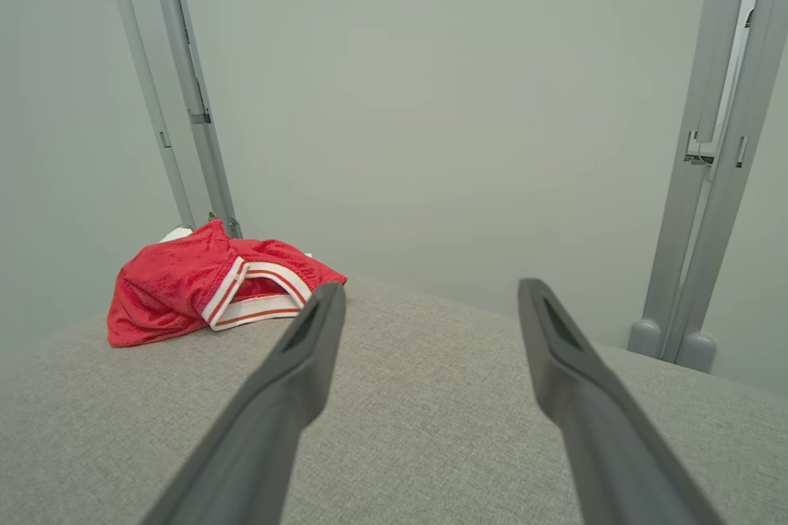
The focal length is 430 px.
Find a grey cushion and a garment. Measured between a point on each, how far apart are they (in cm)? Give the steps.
Grey cushion: at (11, 478), depth ≈ 26.1 cm
Garment: at (215, 280), depth ≈ 38.9 cm
Gap in the image plane ≈ 14.1 cm
Depth gap = 38.9 - 26.1 = 12.8 cm
Straight-line distance = √(gap in the image plane² + depth gap²) = √(14.1² + 12.8²) = 19.0 cm
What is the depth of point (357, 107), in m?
0.765
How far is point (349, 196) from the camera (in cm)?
85.6
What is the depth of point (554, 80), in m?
0.566
